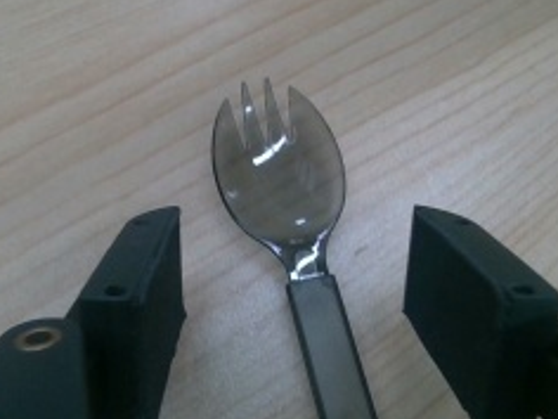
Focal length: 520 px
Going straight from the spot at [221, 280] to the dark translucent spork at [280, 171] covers 30 mm.
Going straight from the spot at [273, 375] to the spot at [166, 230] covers 45 mm.
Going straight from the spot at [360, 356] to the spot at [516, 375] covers 46 mm.
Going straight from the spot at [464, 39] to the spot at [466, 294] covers 107 mm.
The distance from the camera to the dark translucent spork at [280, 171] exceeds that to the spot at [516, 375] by 55 mm.
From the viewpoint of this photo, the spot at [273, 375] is 114 mm away.
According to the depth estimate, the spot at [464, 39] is 159 mm from the camera.
